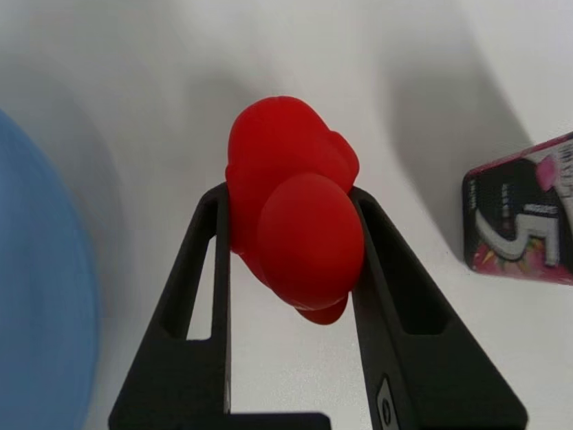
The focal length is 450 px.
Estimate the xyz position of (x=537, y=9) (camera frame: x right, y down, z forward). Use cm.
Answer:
(10.9, -9.0, 20.1)

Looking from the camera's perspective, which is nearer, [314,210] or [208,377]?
[208,377]

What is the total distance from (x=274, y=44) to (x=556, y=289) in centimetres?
15.7

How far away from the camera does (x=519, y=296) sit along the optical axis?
0.189m

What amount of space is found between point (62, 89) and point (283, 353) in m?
0.147

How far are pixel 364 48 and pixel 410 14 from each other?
26 mm

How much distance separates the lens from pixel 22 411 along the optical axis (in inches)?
6.62

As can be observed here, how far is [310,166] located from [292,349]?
0.098m

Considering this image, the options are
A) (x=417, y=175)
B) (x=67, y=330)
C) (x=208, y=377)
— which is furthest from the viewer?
(x=417, y=175)

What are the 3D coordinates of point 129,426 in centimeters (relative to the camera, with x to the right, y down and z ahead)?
(-2.2, 3.0, 6.0)

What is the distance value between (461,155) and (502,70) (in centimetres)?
4.2

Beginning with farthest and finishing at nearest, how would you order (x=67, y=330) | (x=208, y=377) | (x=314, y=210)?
1. (x=67, y=330)
2. (x=314, y=210)
3. (x=208, y=377)

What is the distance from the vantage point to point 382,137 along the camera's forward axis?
0.629ft

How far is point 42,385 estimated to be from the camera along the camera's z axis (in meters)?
0.169

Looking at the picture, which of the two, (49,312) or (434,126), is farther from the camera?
(434,126)

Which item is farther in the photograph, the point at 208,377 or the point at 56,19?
the point at 56,19

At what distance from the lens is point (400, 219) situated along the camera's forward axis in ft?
0.619

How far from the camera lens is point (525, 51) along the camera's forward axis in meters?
0.199

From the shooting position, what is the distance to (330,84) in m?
0.193

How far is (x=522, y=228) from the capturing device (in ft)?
0.464

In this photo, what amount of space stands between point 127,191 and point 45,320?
62 mm

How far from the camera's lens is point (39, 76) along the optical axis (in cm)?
18.6

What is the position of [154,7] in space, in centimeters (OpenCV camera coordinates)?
(-5.8, -9.2, 19.2)
